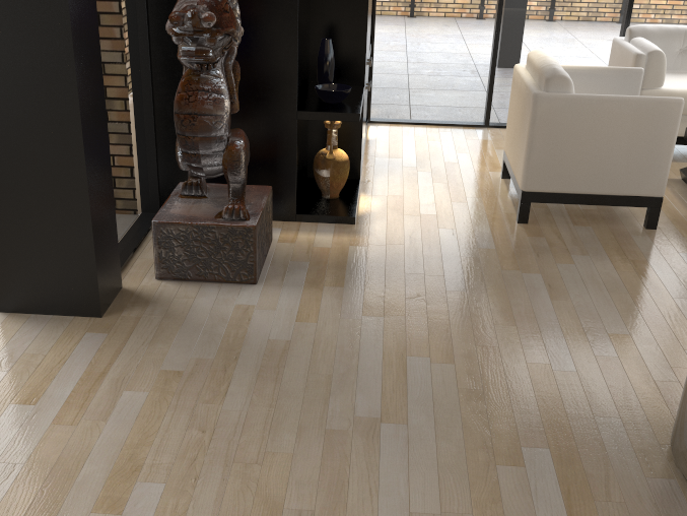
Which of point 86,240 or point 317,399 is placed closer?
point 317,399

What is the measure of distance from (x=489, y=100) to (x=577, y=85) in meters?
1.61

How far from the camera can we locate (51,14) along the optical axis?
3.59 m

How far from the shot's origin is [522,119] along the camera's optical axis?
5562 mm

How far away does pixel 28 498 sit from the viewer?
9.08ft

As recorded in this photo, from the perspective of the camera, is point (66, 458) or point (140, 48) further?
point (140, 48)

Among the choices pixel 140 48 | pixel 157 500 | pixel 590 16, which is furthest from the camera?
pixel 590 16

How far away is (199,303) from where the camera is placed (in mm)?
4237

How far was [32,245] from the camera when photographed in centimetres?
394

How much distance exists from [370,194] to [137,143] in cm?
159

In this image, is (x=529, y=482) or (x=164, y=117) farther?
(x=164, y=117)

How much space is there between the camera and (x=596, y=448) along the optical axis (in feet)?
10.4

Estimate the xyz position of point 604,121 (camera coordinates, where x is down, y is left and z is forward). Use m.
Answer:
(-0.74, -1.45, 5.23)

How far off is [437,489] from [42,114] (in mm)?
2203

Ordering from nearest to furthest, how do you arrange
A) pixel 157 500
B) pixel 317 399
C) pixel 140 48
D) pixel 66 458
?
pixel 157 500 < pixel 66 458 < pixel 317 399 < pixel 140 48

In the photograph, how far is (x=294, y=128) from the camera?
5.17m

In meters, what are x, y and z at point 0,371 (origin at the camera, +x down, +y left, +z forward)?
(0.45, 1.39, 3.54)

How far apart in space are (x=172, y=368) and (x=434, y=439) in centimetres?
114

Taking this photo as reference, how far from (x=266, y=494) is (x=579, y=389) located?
143 centimetres

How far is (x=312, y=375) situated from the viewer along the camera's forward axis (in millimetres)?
3610

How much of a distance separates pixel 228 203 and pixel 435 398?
158 centimetres

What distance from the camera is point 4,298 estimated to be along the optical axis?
4036 mm

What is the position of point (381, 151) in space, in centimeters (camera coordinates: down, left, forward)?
(-78, -28, 691)
